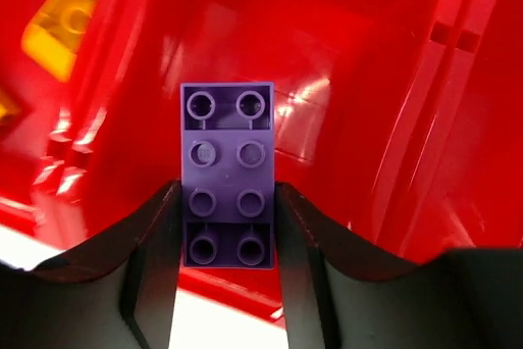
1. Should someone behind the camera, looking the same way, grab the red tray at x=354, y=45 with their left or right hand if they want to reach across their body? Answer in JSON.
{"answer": "left"}
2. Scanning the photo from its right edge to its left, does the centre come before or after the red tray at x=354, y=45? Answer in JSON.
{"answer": "after"}
